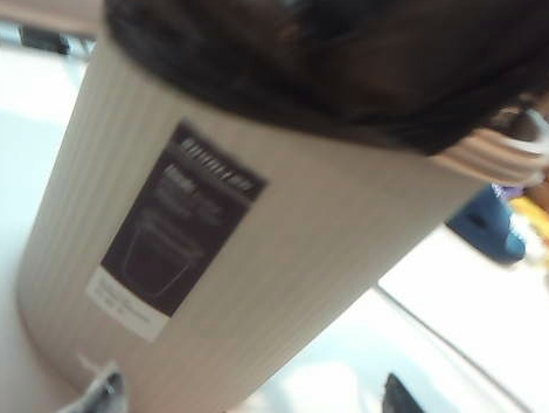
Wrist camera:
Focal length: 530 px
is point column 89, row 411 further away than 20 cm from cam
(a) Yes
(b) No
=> b
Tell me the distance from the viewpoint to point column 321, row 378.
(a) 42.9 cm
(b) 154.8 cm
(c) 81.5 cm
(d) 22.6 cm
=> a
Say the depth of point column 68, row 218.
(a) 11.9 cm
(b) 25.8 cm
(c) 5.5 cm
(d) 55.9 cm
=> b
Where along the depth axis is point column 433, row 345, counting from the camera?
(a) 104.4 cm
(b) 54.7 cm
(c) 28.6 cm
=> b
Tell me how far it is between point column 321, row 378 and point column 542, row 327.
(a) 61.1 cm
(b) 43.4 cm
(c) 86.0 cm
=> b
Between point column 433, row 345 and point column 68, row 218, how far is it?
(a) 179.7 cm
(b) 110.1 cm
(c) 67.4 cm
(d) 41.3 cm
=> d
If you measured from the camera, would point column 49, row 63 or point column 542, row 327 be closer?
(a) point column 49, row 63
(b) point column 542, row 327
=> a
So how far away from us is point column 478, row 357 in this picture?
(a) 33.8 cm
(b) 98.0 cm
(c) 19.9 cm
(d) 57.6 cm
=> d
